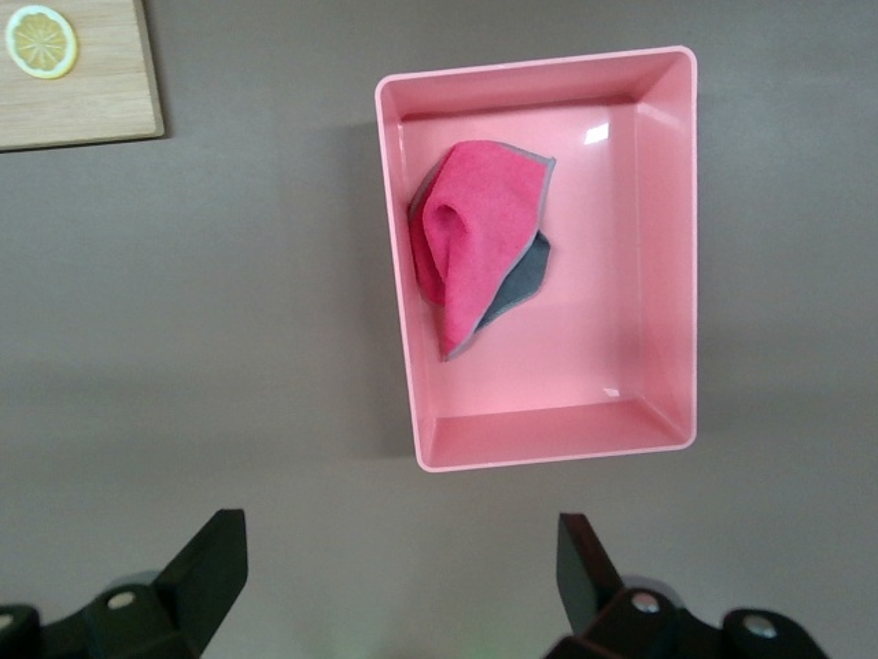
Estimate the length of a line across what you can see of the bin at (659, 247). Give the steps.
Physical size ≈ 31.9 cm
Edges: (533, 62), (573, 457)
Apparent size = √((573 - 533)² + (457 - 62)²) = 397 px
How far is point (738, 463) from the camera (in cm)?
56.4
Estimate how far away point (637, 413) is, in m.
0.520
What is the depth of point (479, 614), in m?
0.602
